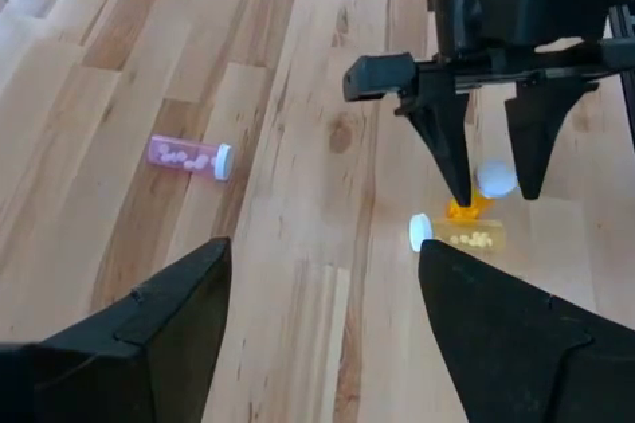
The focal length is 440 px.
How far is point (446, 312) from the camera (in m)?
0.092
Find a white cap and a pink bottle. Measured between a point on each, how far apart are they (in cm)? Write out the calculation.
White cap: at (496, 173), depth: about 28.3 cm
Pink bottle: at (193, 156), depth: about 34.3 cm
Difference in the image plane: about 21.1 cm
Depth difference = 34.3 - 28.3 = 6.0 cm
Total distance = sqrt(difference in the image plane^2 + depth difference^2) = sqrt(21.1^2 + 6.0^2) = 21.9 cm
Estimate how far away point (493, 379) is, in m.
0.076
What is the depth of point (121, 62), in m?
0.386
